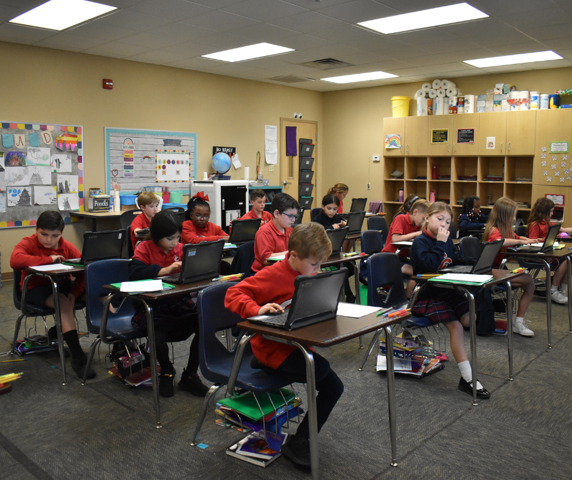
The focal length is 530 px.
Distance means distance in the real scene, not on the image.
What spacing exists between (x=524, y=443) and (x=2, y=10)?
548 cm

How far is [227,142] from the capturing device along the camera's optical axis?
340 inches

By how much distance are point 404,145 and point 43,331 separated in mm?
6559

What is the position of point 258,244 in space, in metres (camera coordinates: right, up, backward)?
(-0.19, -0.03, -3.79)

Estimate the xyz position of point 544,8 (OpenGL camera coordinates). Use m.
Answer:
(2.42, 2.16, -4.96)

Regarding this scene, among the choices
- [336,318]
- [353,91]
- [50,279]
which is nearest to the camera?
[336,318]

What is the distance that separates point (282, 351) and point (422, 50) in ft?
18.3

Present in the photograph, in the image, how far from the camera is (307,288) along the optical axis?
82.3 inches

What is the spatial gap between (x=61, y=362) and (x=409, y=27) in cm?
470

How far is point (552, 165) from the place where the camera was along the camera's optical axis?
7.60 metres

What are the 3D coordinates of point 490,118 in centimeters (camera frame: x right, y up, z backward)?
(311, 185, -807)

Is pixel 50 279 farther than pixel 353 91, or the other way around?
pixel 353 91

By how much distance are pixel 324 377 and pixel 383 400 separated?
3.37 ft

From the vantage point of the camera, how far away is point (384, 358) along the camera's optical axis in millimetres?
3648

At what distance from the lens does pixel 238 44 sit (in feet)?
21.0

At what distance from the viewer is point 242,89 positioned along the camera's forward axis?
8.82 meters

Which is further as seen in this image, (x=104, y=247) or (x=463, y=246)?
(x=463, y=246)

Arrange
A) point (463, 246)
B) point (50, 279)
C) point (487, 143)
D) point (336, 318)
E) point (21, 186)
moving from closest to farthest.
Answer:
point (336, 318), point (50, 279), point (463, 246), point (21, 186), point (487, 143)

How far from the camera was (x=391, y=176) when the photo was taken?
9.55 m

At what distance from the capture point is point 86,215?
6.62 m

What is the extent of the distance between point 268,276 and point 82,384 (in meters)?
1.74

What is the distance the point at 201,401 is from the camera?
3.11 m

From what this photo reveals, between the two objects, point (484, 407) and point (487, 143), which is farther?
point (487, 143)
